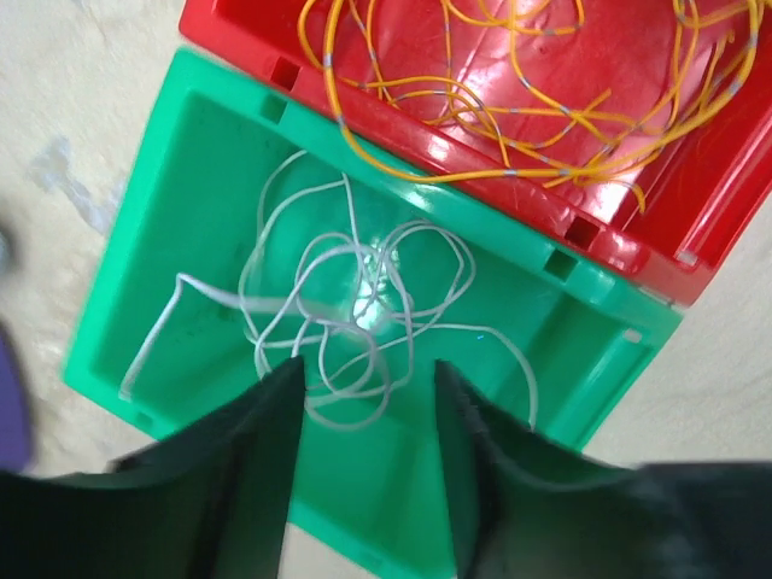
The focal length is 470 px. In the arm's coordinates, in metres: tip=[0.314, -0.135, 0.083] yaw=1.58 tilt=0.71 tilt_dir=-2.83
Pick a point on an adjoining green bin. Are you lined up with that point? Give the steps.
Adjoining green bin: pixel (588, 331)
Going straight down, the gripper lands at: (409, 323)
Gap right in the picture ≈ 0.071 m
Gap up in the picture ≈ 0.006 m
Picture right, in the arm's axes = (cos(yaw), sin(yaw)) = (cos(1.58), sin(1.58)) = (-0.009, 1.000)
Picture up, in the arm's axes = (-sin(yaw), cos(yaw)) = (-1.000, -0.009)
Move = gap right × picture right + gap up × picture up = 0.071 × (-0.009, 1.000) + 0.006 × (-1.000, -0.009) = (-0.007, 0.071) m
New position = tip + move = (0.314, -0.135) + (-0.007, 0.071) = (0.307, -0.064) m
Length of the move = √((-0.007)² + 0.071²) = 0.071 m
Lined up (within 0.02 m)? 0.071 ≥ 0.02, so no
